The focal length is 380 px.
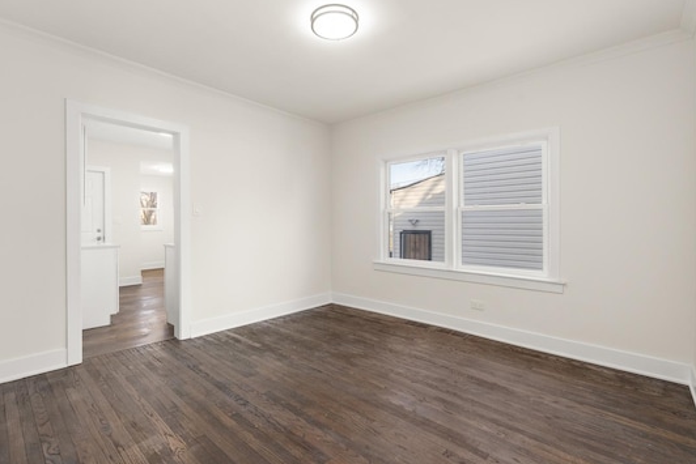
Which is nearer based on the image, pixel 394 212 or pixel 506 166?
pixel 506 166

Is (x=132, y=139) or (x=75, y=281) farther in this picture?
(x=132, y=139)

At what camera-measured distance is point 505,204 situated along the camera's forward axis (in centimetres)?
404

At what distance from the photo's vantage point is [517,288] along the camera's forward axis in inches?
152

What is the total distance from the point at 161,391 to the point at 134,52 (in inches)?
112

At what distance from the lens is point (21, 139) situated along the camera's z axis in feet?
9.36

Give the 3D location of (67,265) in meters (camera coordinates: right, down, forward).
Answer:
(-2.38, 0.29, 3.10)

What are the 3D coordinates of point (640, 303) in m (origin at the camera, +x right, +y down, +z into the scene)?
(2.40, 0.59, 3.23)

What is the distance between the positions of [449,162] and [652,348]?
8.11ft

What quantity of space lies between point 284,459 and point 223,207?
2939 mm

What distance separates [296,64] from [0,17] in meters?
2.27

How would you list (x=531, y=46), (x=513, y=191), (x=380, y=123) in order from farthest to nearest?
(x=380, y=123) → (x=513, y=191) → (x=531, y=46)

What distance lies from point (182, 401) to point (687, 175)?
13.5 feet

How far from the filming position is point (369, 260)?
5.21 m

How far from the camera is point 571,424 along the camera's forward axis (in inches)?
96.1

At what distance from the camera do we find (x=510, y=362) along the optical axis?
340cm

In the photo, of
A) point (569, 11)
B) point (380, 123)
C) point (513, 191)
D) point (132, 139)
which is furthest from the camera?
point (132, 139)

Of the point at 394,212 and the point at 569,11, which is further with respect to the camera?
the point at 394,212

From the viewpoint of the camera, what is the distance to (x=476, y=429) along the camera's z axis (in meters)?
2.37

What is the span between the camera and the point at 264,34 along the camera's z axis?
115 inches

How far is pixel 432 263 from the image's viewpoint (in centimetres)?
467

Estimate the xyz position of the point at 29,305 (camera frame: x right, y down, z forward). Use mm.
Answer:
(-2552, 584, 2922)

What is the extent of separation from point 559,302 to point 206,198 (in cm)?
374
